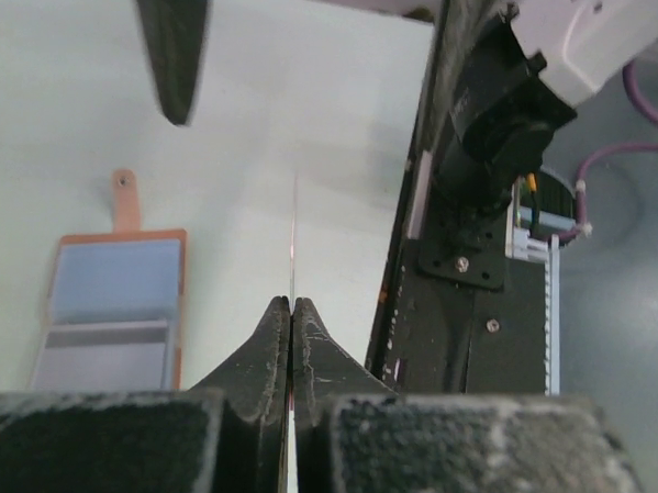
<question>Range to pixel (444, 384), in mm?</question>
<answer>350</answer>
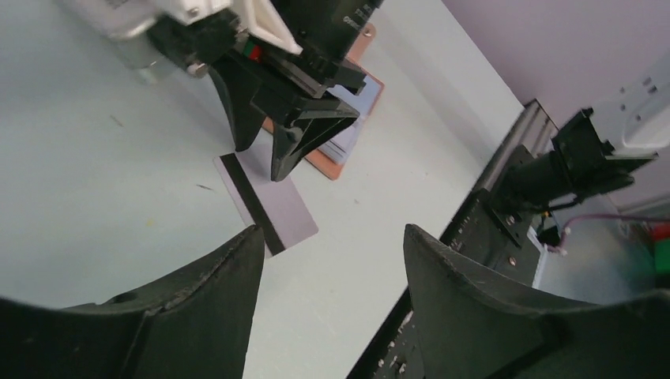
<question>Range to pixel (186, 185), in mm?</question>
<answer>233</answer>
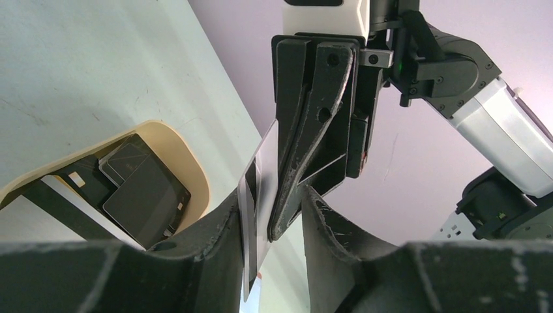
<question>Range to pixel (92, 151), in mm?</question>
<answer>203</answer>
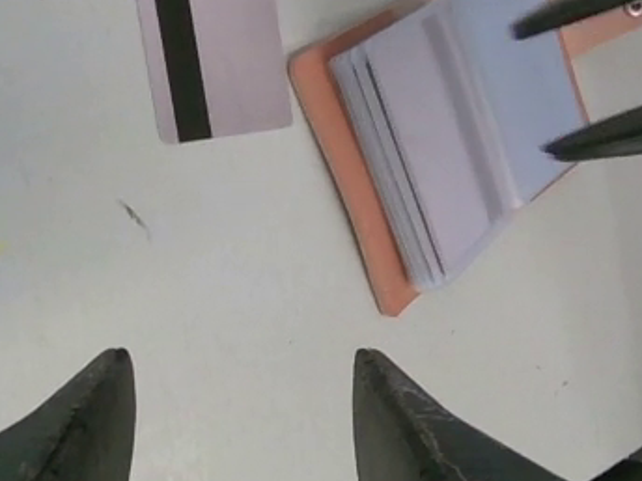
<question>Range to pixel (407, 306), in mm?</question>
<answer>319</answer>
